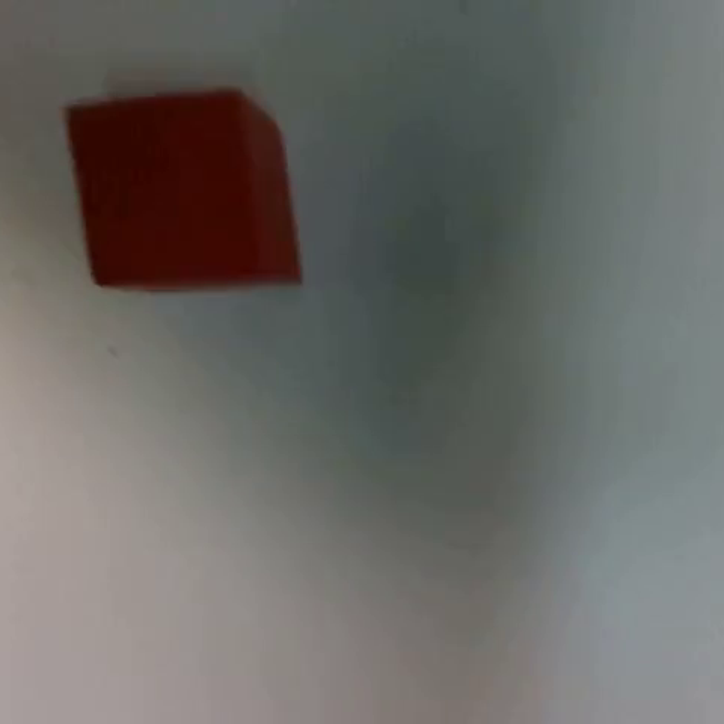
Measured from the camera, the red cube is 25.3cm away.
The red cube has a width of 6.2cm.
